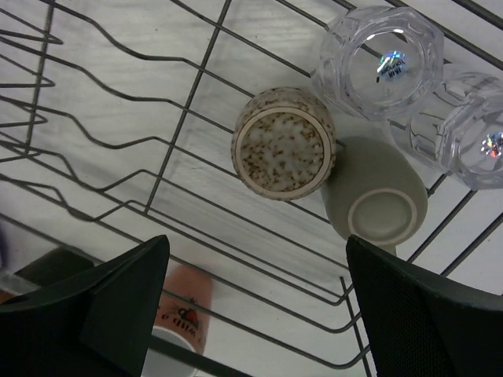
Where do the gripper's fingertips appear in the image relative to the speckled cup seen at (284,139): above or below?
below
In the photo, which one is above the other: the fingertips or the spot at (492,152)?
the spot at (492,152)
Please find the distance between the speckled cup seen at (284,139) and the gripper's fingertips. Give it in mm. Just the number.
64
